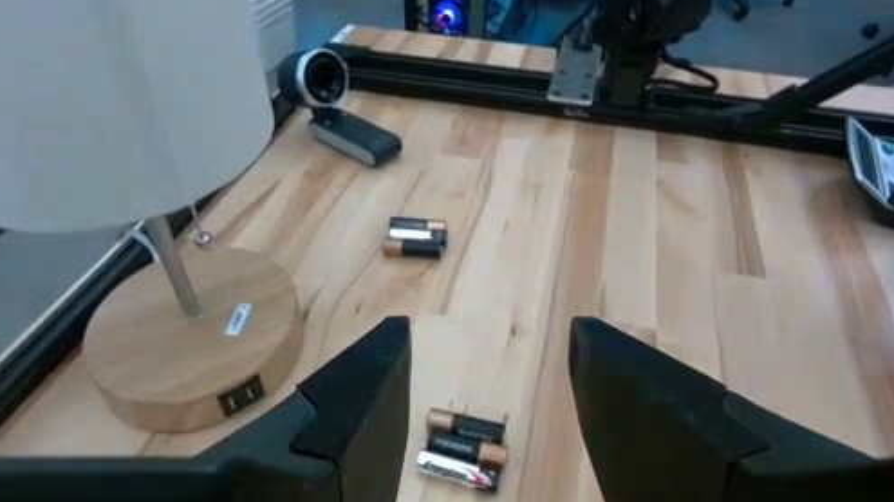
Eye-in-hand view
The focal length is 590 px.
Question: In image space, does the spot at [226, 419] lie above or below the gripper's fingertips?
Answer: below

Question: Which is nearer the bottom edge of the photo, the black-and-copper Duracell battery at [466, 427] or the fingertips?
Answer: the black-and-copper Duracell battery at [466, 427]

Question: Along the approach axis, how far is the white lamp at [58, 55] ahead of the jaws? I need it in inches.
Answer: ~4.7 in

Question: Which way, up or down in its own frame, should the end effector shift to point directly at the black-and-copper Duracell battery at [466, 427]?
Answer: down

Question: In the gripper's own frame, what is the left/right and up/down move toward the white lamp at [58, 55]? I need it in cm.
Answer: 14.6 cm to the left; 4.8 cm up

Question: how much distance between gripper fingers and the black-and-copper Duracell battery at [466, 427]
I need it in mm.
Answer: ~265 mm

